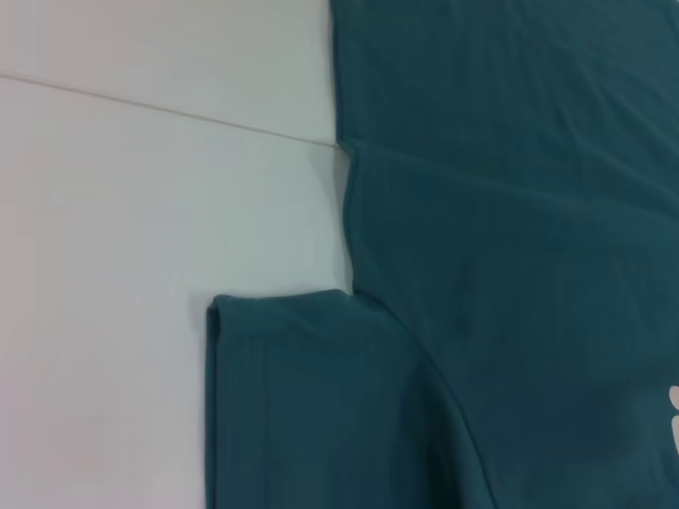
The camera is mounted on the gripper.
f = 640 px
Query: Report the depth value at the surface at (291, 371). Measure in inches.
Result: 11.2 inches
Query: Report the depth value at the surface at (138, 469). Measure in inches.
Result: 9.5 inches
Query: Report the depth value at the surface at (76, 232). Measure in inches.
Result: 11.4 inches
